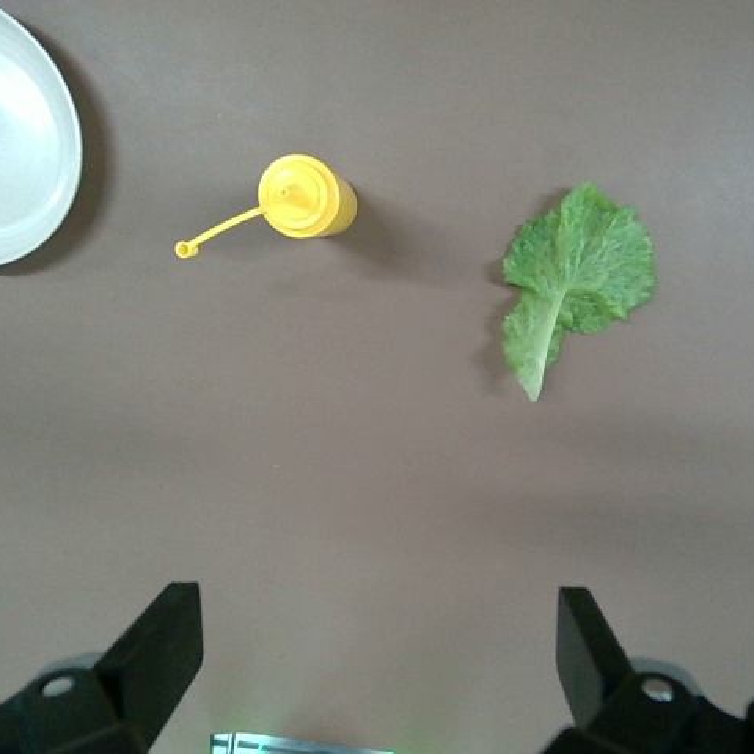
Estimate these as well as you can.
> If the arm adds an item to the left end of the row formed by the yellow squeeze bottle @ (305, 198) and the ruffled green lettuce leaf @ (575, 281), which one does it go next to, the ruffled green lettuce leaf @ (575, 281) or the yellow squeeze bottle @ (305, 198)?
the yellow squeeze bottle
> If the column index for the ruffled green lettuce leaf @ (575, 281) were accidentally copied from the yellow squeeze bottle @ (305, 198), would it be too small or too large, with columns numbered left to right?
too small
